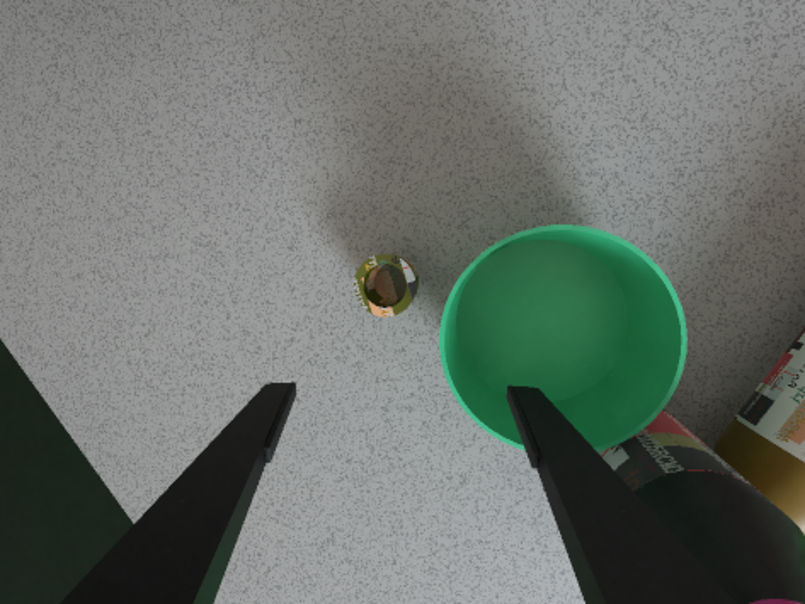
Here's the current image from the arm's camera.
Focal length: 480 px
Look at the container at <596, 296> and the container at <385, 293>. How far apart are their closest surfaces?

1.8 cm.

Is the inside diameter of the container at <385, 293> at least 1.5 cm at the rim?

Yes.

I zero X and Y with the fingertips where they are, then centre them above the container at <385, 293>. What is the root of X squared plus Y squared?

3.4 cm.

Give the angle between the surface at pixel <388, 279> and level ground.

0 deg.

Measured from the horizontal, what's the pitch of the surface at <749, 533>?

63 deg.

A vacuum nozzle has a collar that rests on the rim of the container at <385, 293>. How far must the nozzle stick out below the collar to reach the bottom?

2.2 cm.

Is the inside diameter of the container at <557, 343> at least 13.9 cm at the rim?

No.

